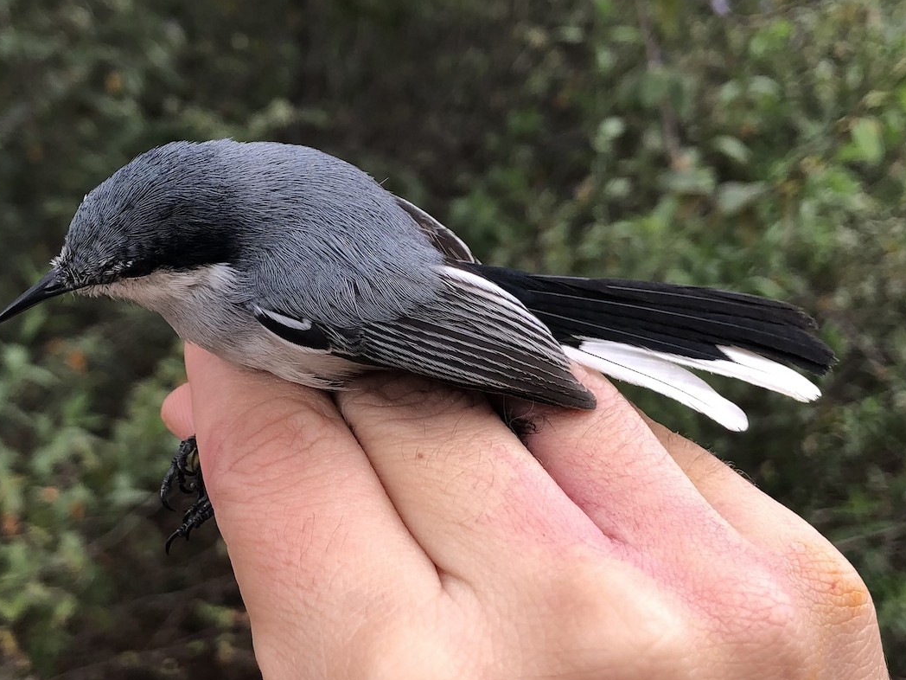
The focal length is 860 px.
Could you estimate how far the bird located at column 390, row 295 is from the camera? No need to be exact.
11 centimetres.
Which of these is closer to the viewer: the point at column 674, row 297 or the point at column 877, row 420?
The point at column 674, row 297.
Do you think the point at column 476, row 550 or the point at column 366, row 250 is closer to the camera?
The point at column 476, row 550.
